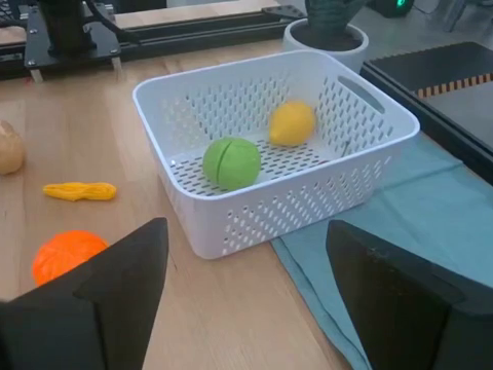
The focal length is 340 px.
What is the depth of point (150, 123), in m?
0.30
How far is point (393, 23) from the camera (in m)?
2.83
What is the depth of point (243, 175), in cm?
29.3
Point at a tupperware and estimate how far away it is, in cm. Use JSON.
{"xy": [271, 154], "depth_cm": 35.1}
